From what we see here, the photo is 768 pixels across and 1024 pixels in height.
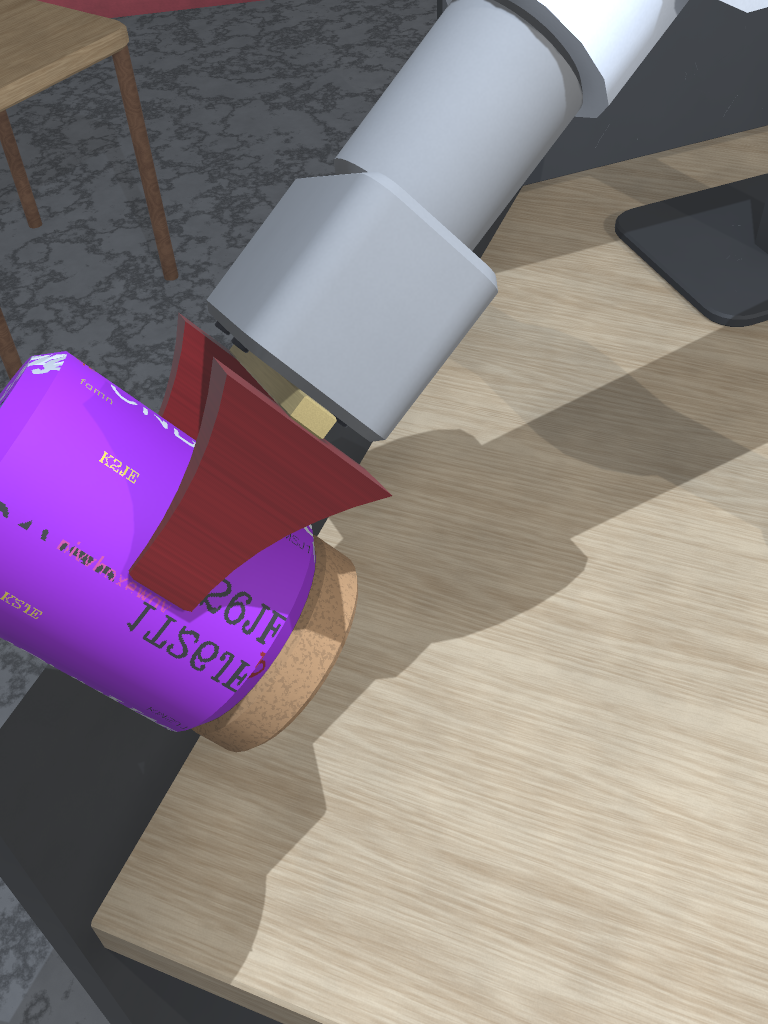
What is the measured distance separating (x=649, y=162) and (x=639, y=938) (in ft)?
2.30

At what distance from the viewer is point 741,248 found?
0.79 metres

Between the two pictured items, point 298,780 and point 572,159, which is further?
point 572,159

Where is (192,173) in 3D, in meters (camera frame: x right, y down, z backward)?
(-0.421, -0.744, -2.201)

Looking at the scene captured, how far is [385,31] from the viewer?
2.71m

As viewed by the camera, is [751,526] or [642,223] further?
[642,223]

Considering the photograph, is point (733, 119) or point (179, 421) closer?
point (179, 421)

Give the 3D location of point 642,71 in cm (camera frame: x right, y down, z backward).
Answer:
(16.7, -28.5, -64.7)

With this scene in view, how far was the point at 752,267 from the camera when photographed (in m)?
0.77

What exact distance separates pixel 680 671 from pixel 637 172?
21.22 inches

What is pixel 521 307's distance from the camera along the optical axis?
76.2cm

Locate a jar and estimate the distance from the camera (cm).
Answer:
(87, 542), 22.9 cm

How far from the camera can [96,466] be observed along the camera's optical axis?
230 millimetres

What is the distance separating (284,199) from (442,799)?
0.31 meters

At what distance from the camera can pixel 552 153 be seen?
0.66 metres

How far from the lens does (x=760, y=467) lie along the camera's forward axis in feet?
2.08

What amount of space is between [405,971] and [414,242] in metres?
0.33

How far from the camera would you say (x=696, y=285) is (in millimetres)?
755
